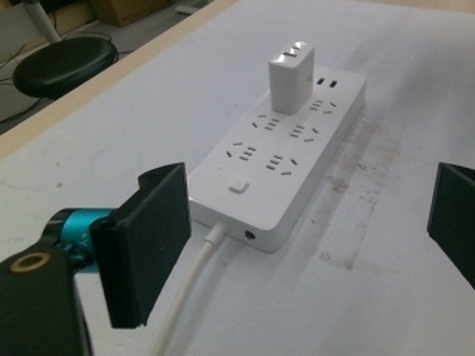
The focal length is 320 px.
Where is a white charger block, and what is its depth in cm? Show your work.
Location: (290, 74)
Edges: (291, 43), (291, 113)
Apparent size = 113 − 43 = 70 px
Real size ≈ 6.1 cm
Depth = focal length × real size ÷ apparent size = 320 × 6.1 ÷ 70 = 27.9 cm
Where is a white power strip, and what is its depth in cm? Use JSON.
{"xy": [285, 159], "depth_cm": 26.2}
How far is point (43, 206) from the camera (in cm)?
28.6
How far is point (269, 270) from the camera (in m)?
0.23
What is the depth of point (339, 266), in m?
0.23
